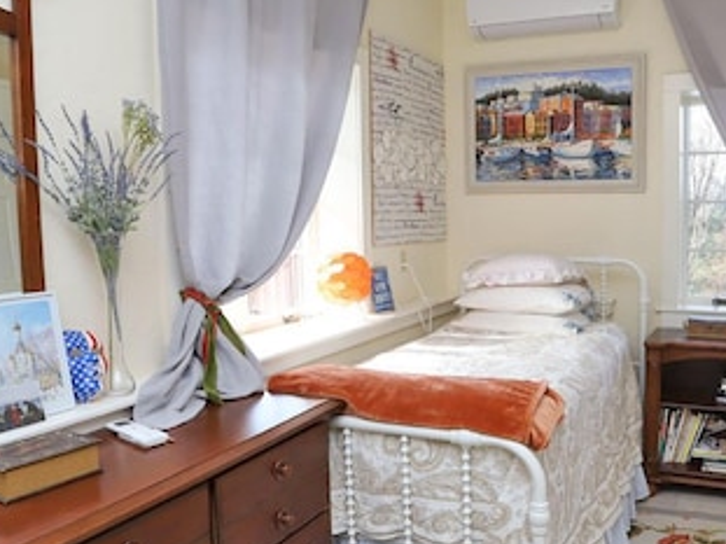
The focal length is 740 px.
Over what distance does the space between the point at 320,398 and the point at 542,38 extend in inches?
100

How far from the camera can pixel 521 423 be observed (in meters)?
1.92

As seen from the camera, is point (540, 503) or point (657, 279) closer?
point (540, 503)

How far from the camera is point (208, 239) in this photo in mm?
2280

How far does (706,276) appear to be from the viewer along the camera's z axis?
3603 mm

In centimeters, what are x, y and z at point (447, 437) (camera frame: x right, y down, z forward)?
(24, 46, 199)

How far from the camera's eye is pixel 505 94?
3896mm

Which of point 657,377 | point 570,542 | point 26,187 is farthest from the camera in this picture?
point 657,377

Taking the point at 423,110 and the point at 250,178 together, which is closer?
the point at 250,178

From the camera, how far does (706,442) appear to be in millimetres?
3339

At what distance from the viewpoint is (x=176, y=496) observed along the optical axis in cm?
156

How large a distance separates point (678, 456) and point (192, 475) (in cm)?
259

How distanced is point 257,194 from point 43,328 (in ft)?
2.72

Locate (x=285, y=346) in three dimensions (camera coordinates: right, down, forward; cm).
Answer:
(-26, 27, 266)

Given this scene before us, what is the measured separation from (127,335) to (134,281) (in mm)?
151

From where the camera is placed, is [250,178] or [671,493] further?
[671,493]

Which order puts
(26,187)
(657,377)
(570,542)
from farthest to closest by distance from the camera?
(657,377), (570,542), (26,187)

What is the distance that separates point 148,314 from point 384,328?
4.31ft

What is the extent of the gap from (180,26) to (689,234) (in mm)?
2661

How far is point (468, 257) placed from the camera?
4074 mm

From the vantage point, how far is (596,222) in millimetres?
3759

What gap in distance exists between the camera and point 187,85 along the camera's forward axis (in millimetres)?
2218

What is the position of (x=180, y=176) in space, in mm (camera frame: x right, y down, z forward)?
(-511, -272, 2202)
